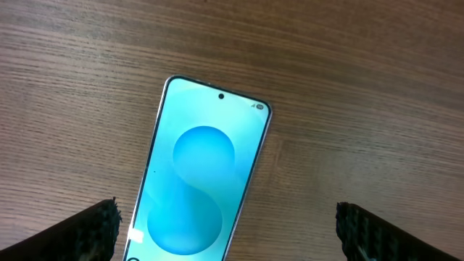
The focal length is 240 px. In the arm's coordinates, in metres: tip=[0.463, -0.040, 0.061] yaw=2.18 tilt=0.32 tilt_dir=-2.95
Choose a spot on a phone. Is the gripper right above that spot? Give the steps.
Phone: pixel (212, 124)
Going straight down, the gripper lands at: (217, 165)
Gap right in the image: about -0.004 m
Gap up in the image: about 0.027 m
Image right, in the arm's axes = (cos(yaw), sin(yaw)) = (cos(2.18), sin(2.18)) = (-0.572, 0.820)
Image up, in the arm's axes = (-sin(yaw), cos(yaw)) = (-0.820, -0.572)
Move = gap right * image right + gap up * image up = -0.004 * (-0.572, 0.820) + 0.027 * (-0.820, -0.572) = (-0.020, -0.019) m
Goal = tip + move = (0.463, -0.040) + (-0.020, -0.019) = (0.443, -0.059) m
Length of the move = sqrt((-0.020)^2 + (-0.019)^2) = 0.028 m
Lined up (within 0.02 m)? 0.028 >= 0.02, so no
